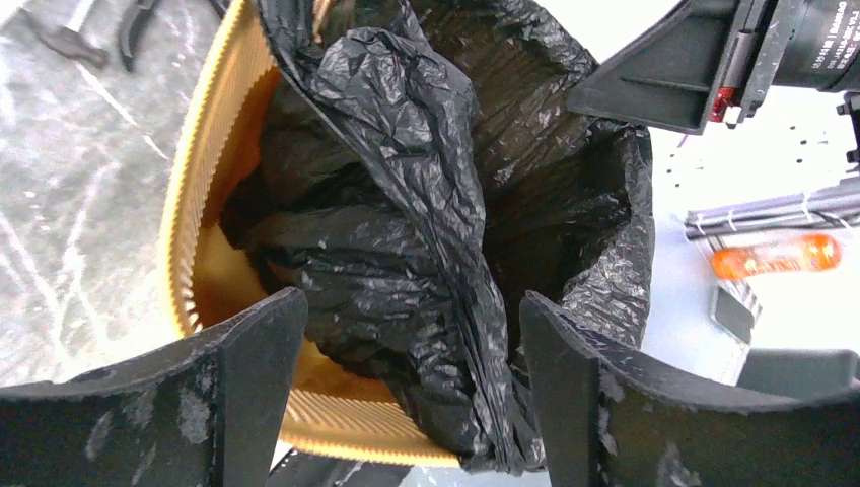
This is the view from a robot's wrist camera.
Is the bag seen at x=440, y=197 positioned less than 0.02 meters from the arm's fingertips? No.
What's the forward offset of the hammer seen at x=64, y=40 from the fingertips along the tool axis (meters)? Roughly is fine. 0.30 meters.
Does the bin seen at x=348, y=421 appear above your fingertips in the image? No.
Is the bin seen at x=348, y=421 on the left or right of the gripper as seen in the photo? Left.
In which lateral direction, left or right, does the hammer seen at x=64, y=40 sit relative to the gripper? Left.
